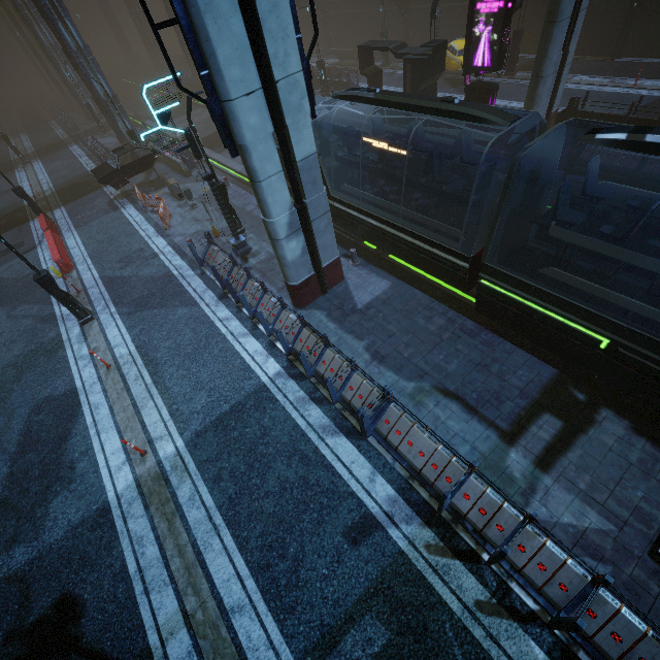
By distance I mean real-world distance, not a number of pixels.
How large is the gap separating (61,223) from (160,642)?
77.6ft

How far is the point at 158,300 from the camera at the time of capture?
1398cm

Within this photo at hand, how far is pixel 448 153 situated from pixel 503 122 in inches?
98.0

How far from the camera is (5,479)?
9.79 metres

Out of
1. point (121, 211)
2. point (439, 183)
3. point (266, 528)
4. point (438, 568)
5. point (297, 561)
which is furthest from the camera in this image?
point (121, 211)

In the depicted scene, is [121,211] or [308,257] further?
[121,211]

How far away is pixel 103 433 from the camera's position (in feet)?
33.4

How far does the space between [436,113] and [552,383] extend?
764 cm

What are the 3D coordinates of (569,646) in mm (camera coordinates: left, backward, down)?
(-4104, -5648, 5410)

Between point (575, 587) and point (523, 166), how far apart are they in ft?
26.9

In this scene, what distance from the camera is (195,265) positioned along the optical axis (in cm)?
1515

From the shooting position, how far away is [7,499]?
30.7 ft

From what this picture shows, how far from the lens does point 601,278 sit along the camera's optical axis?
8656mm

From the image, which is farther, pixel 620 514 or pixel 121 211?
pixel 121 211

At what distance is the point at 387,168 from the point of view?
1074 cm

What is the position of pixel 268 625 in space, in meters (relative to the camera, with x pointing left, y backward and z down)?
(1.22, -6.57, 5.88)

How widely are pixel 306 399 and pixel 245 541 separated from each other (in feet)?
12.2

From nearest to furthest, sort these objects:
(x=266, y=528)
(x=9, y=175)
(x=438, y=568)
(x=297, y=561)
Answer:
(x=438, y=568) → (x=297, y=561) → (x=266, y=528) → (x=9, y=175)

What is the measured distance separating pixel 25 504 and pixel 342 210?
44.2 feet

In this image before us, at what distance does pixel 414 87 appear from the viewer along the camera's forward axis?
19.1m

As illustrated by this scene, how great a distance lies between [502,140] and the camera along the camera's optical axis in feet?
57.1

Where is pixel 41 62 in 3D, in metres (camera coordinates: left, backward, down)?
(36.52, -41.81, -33.91)

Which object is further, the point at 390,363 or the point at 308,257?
the point at 308,257
